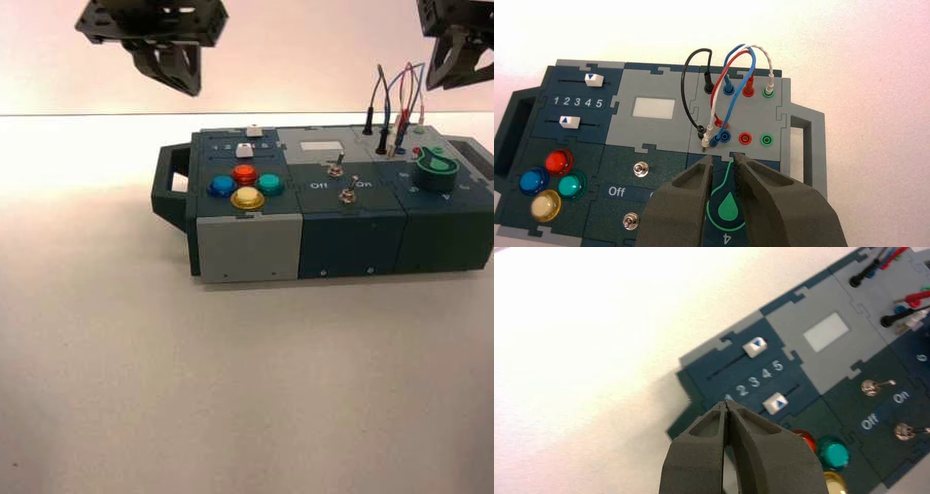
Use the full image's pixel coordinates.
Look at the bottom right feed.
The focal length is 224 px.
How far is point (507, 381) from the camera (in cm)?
21.0
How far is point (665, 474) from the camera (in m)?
0.069
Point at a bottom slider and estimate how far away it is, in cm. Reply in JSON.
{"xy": [775, 404], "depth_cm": 20.5}
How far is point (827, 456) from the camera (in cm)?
20.6
